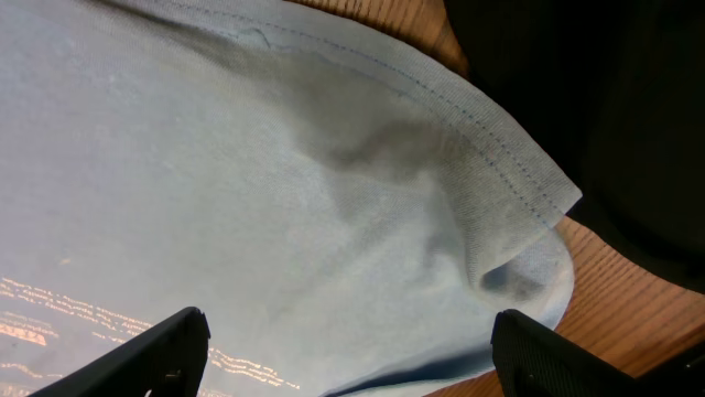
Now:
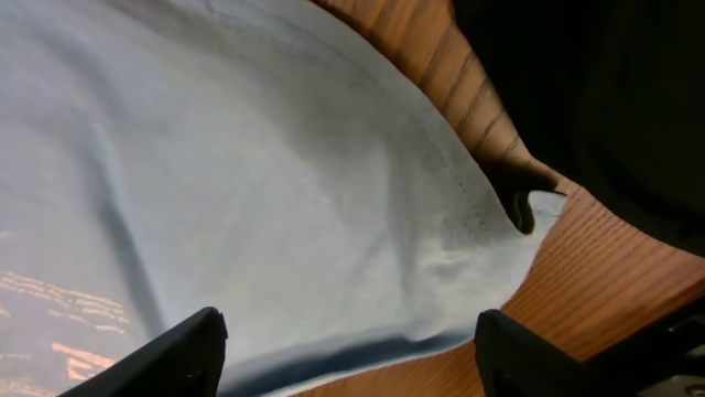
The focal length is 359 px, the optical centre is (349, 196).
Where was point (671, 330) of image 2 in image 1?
[688, 366]
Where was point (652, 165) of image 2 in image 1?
[656, 213]
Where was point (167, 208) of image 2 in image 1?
[216, 242]
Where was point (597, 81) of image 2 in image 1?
[601, 144]
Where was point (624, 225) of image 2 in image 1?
[633, 266]
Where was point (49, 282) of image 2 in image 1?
[98, 307]
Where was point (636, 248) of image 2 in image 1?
[647, 287]
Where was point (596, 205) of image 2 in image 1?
[607, 247]
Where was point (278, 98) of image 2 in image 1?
[323, 151]
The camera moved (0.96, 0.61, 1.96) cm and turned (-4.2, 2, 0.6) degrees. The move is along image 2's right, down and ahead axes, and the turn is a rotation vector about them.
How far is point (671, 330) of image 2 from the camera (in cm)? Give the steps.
Same point in image 1: (688, 366)
Lens distortion: small
With the camera's turn undone = (688, 366) rotated by (4.2, -2, -0.6) degrees = (657, 327)
Shift in x = 657 − 671 = -14 px
Pixels from centre = 657 − 349 = 308 px
Depth = (focal length × move right − pixels from centre × move ahead) / shift = (359 × 0.96 − 308 × 1.96) / (-14) = (344.64 − 603.68) / (-14) = -259.04 / (-14) = 18.5 cm
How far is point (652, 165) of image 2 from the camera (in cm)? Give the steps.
Same point in image 1: (656, 213)
Lens distortion: small
With the camera's turn undone = (656, 213) rotated by (4.2, -2, -0.6) degrees = (635, 183)
Shift in y = 183 − 165 = 18 px
Pixels from centre = 183 − 196 = -13 px
Depth = (focal length × move down − pixels from centre × move ahead) / shift = (359 × 0.61 − (-13) × 1.96) / 18 = (218.99 − (-25.48)) / 18 = 244.47 / 18 = 13.6 cm
